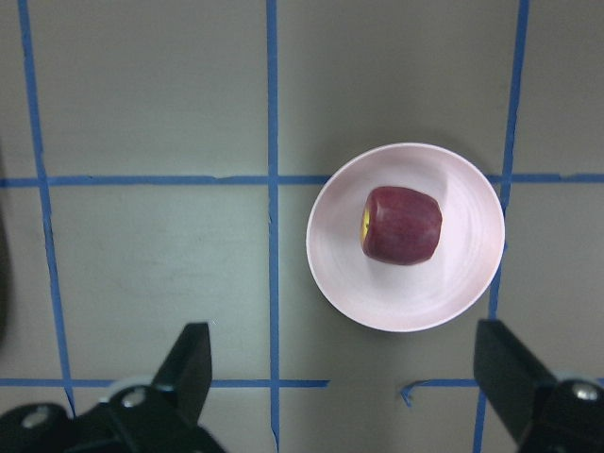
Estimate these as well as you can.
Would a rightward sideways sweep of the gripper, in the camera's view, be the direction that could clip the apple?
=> yes
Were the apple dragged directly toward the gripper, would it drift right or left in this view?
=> left
